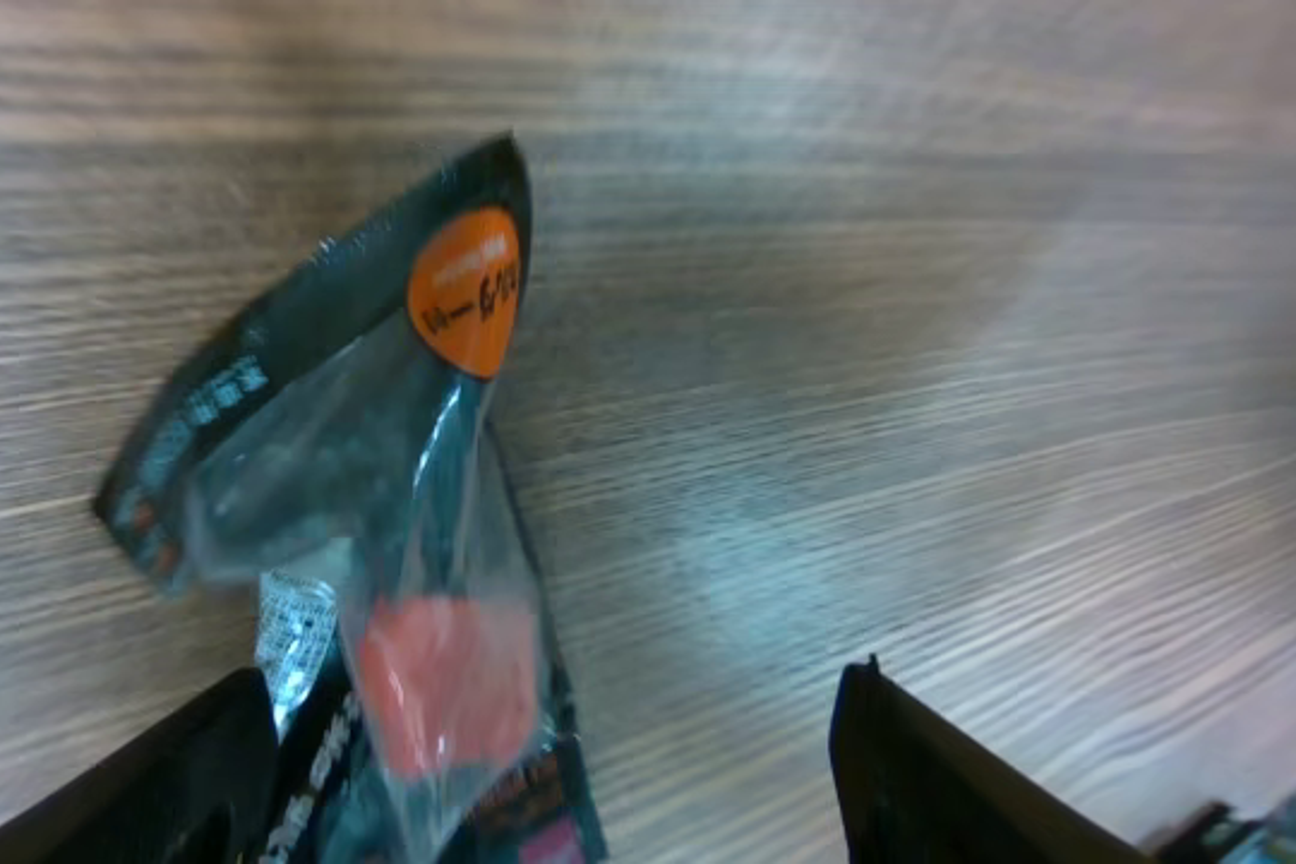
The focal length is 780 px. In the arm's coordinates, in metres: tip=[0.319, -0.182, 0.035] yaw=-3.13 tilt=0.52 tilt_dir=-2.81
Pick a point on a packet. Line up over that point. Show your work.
Packet: at (303, 481)
Going straight down, the gripper lands at: (422, 556)
Gap right in the picture ≈ -0.020 m
Gap up in the picture ≈ 0.020 m
Picture right, in the arm's axes = (cos(yaw), sin(yaw)) = (cos(-3.13), sin(-3.13)) = (-1.000, -0.012)
Picture up, in the arm's axes = (-sin(yaw), cos(yaw)) = (0.012, -1.000)
Move = gap right × picture right + gap up × picture up = -0.020 × (-1.000, -0.012) + 0.020 × (0.012, -1.000) = (0.020, -0.020) m
Target = tip + move = (0.319, -0.182) + (0.020, -0.020) = (0.339, -0.202) m
Distance to move = √(0.020² + (-0.020)²) = 0.028 m
Lined up to begin with (within 0.02 m)? 0.028 ≥ 0.02, so no
